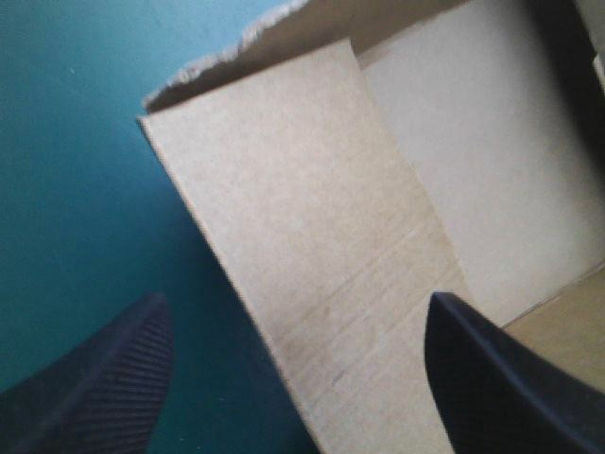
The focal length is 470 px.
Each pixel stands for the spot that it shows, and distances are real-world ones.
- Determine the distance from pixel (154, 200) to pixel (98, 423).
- 18.7 centimeters
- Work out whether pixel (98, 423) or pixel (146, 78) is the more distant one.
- pixel (146, 78)
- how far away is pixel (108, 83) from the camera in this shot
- 25.1 centimeters
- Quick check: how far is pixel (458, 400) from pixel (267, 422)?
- 19.3 centimeters
